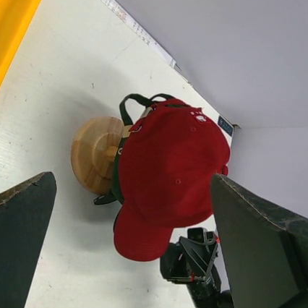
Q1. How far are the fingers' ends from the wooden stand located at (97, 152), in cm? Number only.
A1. 39.2

